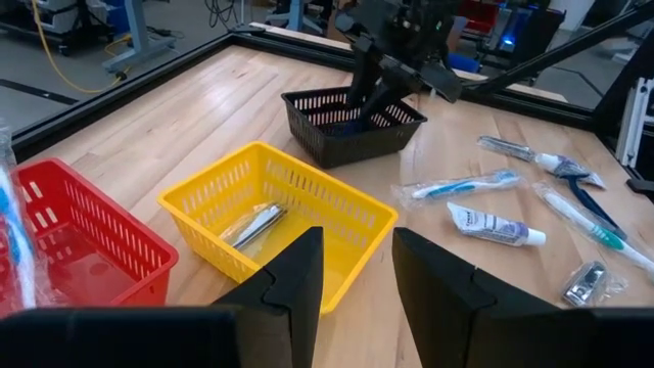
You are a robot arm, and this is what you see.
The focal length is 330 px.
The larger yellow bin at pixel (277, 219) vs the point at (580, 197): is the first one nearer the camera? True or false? True
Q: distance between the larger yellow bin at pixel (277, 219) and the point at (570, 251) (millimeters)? Roughly 308 mm.
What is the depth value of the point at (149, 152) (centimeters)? Estimated at 36.7 cm.
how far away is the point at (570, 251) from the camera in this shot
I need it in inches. Looks like 13.6 in.
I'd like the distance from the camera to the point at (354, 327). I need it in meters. Approximately 0.246 m.
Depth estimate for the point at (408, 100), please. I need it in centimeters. Around 58.5 cm.
